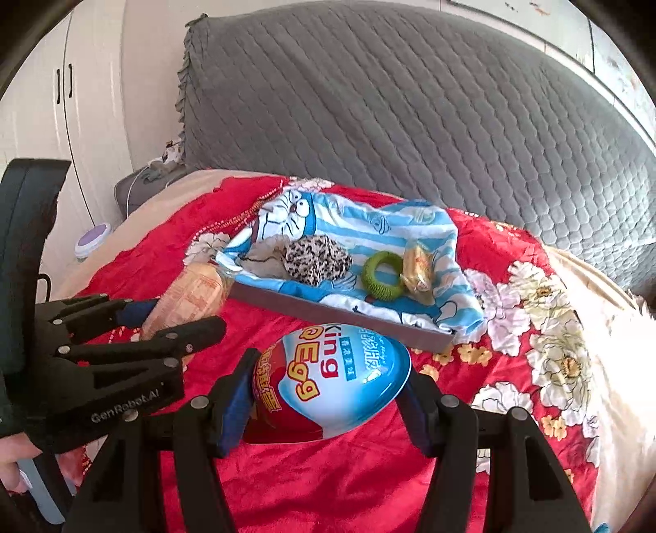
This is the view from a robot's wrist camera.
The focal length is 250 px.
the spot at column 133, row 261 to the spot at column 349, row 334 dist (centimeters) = 42.6
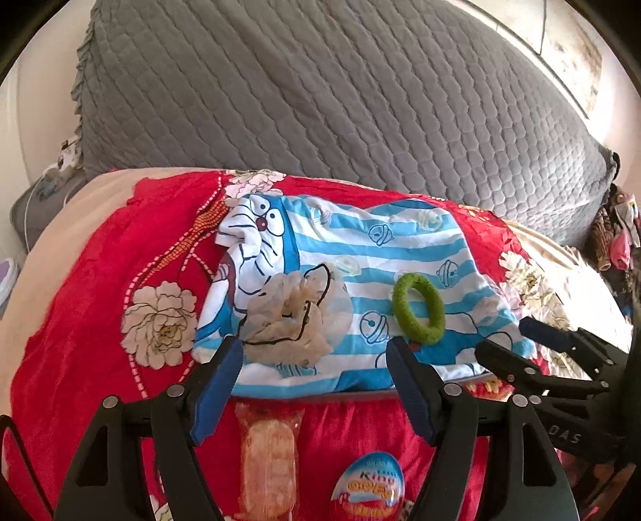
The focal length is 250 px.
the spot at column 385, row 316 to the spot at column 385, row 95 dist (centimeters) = 44.6
